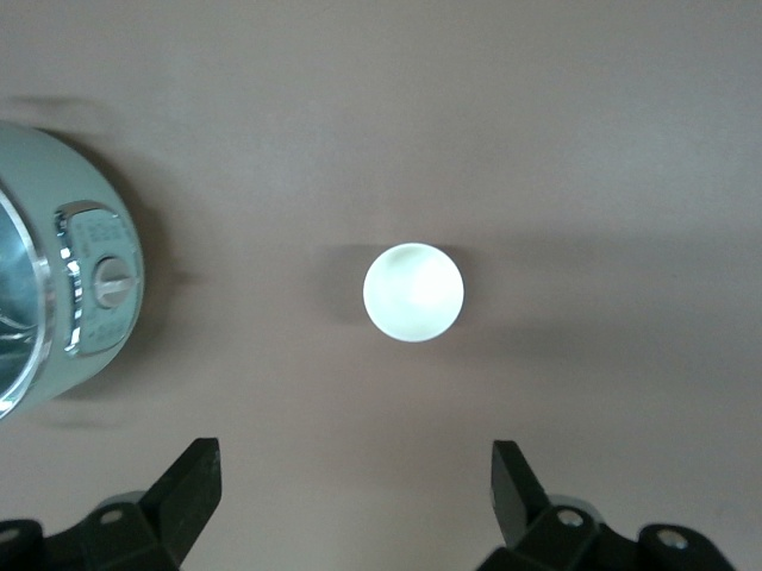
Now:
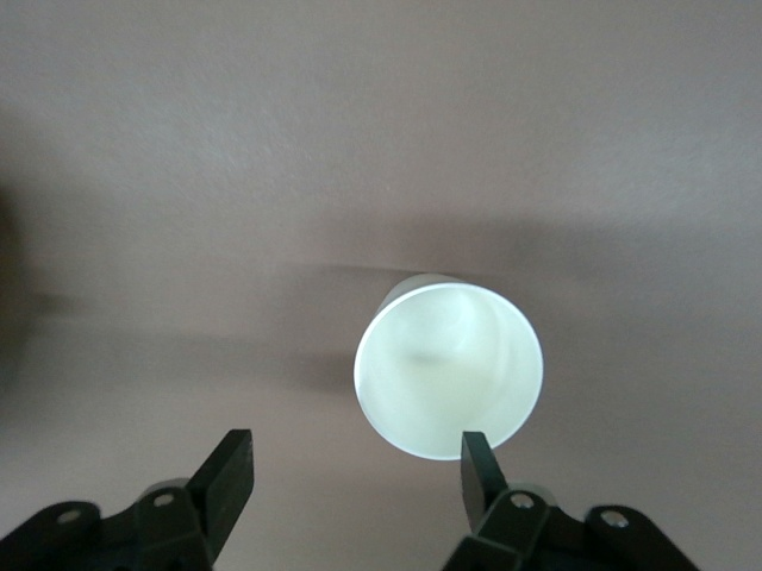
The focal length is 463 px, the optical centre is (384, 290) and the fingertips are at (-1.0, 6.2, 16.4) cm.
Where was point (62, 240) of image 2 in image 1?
[191, 239]
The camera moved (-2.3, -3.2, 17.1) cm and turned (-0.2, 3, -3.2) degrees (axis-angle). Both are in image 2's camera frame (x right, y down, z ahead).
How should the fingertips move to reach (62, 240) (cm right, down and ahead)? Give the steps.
In image 1: (191, 239)
Lens distortion: small
Without the rotation = (191, 239) rotated by (0.2, -3, 3.2) degrees = (165, 225)
Parallax in x = 165 - 62 = 103 px
Pixels from centre = 165 - 384 = -219 px
Depth = (focal length × move right - pixels from centre × move ahead) / parallax = (463 × (-2.3) - (-219) × 17.1) / 103 = (-1064.9 - (-3744.9)) / 103 = 2680 / 103 = 26.0 cm
Right of the camera ≈ -18.3 cm
Down from the camera ≈ -2.8 cm
Offset = (right, down, depth) - fingertips = (-18.3, -2.8, 26.0) - (-1.0, 6.2, 16.4) = (-17.3, -9.0, 9.6) cm
Between the fingers? no
